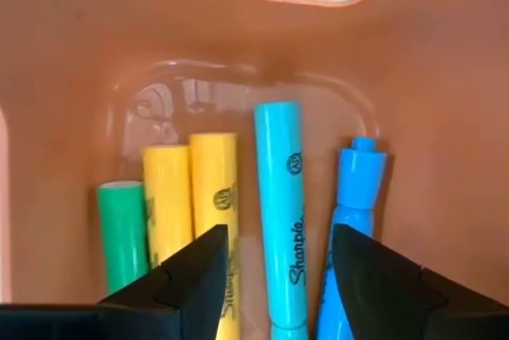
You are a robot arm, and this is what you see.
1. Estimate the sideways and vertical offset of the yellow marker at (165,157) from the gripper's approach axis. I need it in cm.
4 cm to the left and 2 cm up
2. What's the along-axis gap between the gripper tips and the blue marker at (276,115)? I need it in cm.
3 cm
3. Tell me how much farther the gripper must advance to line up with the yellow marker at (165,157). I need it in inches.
1 in
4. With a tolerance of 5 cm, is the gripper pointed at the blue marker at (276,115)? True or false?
True
